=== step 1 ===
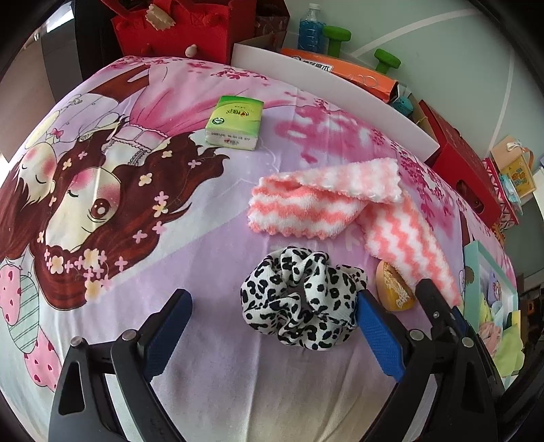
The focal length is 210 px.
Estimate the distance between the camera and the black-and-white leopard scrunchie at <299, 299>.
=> about 103 mm
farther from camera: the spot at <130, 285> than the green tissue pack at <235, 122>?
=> no
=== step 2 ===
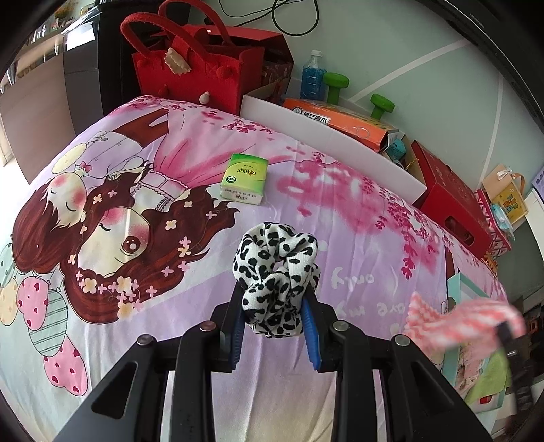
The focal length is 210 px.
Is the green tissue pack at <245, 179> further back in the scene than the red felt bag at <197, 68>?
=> no
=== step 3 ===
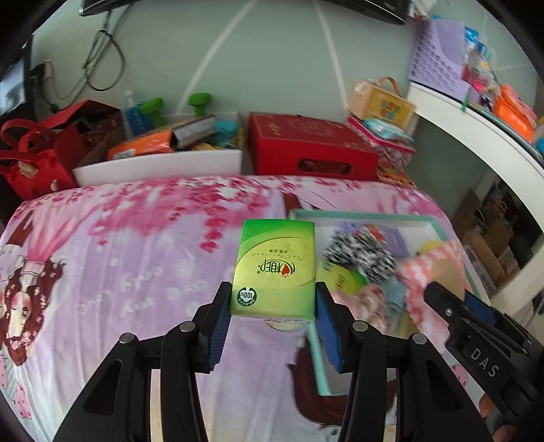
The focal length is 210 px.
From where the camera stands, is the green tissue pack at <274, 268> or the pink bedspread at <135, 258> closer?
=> the green tissue pack
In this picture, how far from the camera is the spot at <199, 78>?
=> about 479 mm
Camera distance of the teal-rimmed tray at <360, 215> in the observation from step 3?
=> about 302 mm
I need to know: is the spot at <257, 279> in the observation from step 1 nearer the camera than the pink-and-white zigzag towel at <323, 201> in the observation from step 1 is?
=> yes
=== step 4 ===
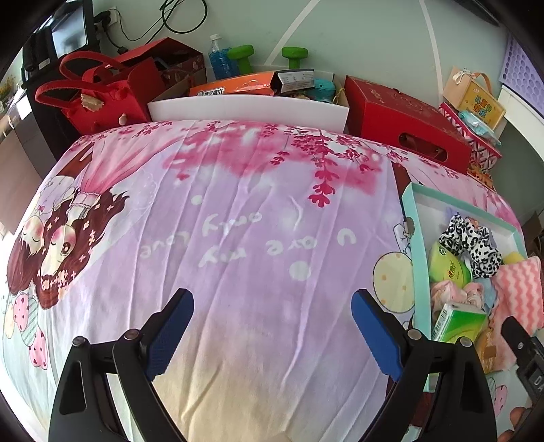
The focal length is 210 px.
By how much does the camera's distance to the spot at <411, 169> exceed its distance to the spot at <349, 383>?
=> about 144 mm
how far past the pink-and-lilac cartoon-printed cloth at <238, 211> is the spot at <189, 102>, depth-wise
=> about 111 mm
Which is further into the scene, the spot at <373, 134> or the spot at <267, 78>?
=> the spot at <373, 134>
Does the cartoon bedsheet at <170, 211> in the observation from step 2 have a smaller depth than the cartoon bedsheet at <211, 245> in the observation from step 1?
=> no
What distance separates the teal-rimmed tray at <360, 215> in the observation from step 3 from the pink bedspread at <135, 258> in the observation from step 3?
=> about 328 mm
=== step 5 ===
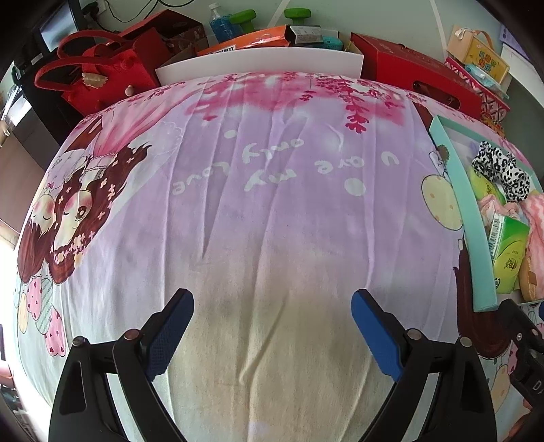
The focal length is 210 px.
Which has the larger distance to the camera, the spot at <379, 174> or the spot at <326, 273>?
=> the spot at <379, 174>
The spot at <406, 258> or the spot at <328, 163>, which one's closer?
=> the spot at <406, 258>
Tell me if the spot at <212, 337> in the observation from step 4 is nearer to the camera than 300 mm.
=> yes
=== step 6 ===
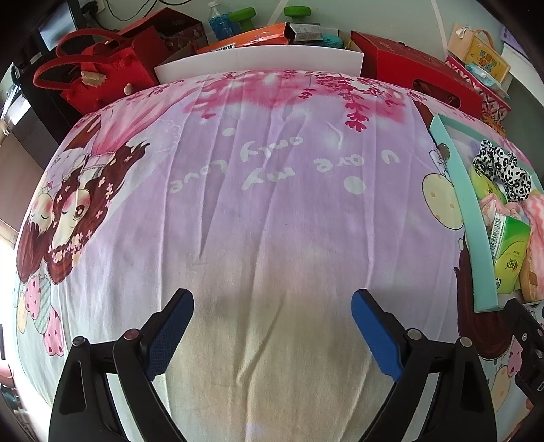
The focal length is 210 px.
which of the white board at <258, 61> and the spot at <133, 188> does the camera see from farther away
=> the white board at <258, 61>
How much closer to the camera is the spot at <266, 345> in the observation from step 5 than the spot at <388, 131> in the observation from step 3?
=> 372 mm
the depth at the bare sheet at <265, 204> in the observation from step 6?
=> about 154 mm
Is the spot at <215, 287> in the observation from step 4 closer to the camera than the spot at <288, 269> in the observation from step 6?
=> no
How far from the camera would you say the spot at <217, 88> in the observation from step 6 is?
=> about 242 mm
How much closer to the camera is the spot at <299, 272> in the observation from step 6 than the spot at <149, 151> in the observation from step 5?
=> 69 mm
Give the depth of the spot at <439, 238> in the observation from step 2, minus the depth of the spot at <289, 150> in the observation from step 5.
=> 127 mm
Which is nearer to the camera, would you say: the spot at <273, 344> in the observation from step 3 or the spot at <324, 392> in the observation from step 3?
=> the spot at <324, 392> in the observation from step 3
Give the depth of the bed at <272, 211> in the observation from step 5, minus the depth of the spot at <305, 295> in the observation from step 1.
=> 50 mm
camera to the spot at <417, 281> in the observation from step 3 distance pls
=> about 195 mm
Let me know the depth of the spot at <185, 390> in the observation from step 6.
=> about 100 mm
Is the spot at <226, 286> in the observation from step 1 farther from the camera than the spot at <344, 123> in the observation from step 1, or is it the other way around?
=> the spot at <344, 123> in the observation from step 1
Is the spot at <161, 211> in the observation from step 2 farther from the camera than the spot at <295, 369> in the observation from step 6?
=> yes
